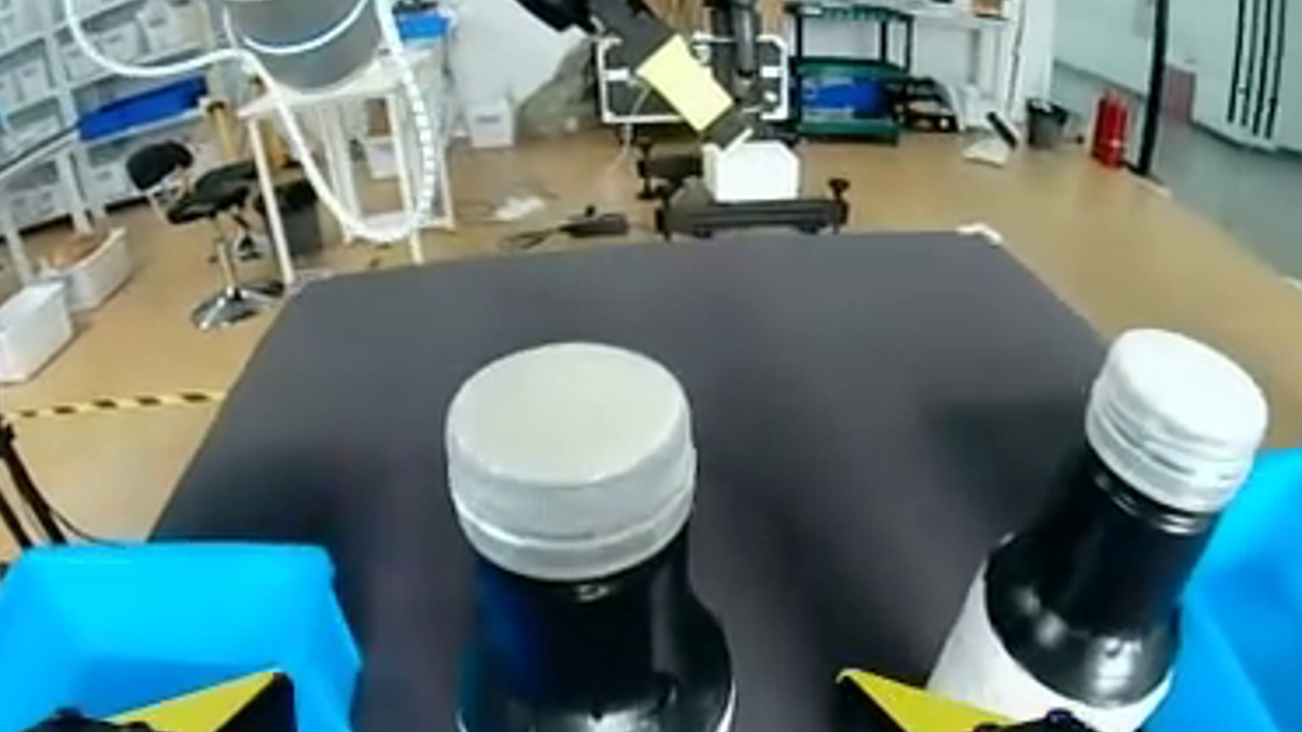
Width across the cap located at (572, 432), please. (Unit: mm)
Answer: The physical width of the cap located at (572, 432) comes out to 36 mm.
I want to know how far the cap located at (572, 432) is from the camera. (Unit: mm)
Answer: The distance from the camera to the cap located at (572, 432) is 107 mm.
